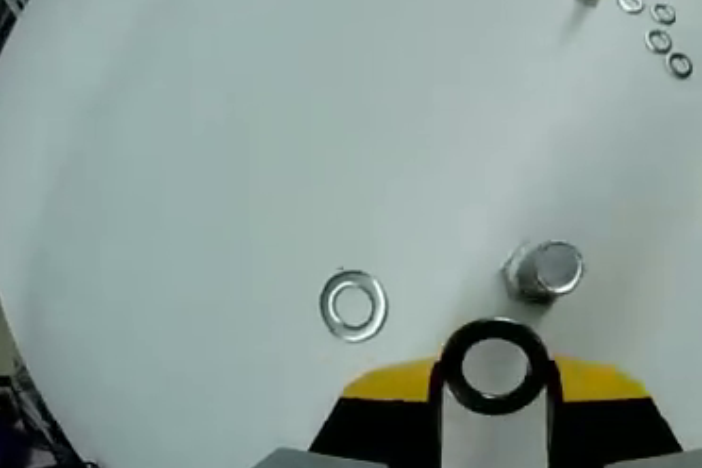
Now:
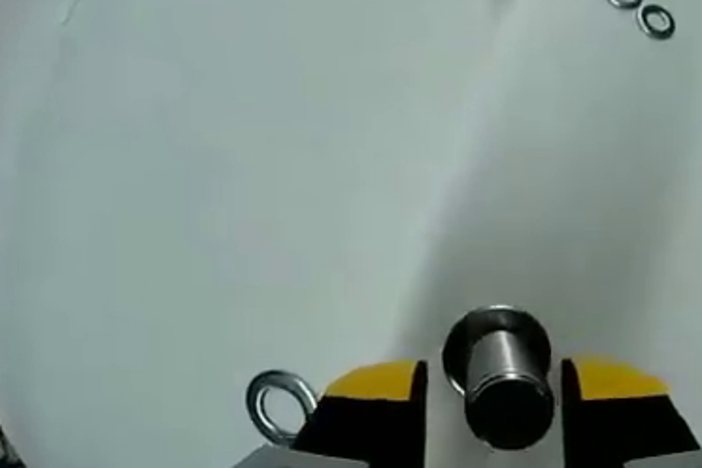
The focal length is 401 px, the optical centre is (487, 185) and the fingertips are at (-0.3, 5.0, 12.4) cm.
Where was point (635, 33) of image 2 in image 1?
[662, 73]
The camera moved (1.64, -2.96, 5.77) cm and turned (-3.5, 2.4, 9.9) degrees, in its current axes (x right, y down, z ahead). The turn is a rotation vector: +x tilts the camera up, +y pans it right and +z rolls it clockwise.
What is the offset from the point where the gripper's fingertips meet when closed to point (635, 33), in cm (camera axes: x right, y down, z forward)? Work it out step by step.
In image 1: (662, 73)
Lens distortion: too large to triangulate
Estimated depth ≈ 16.4 cm
Right of the camera ≈ 6.7 cm
Down from the camera ≈ -6.9 cm
Offset = (right, down, depth) - fingertips = (6.7, -6.9, 16.4) - (-0.3, 5.0, 12.4) = (7.0, -11.9, 4.0) cm
Between the fingers? no
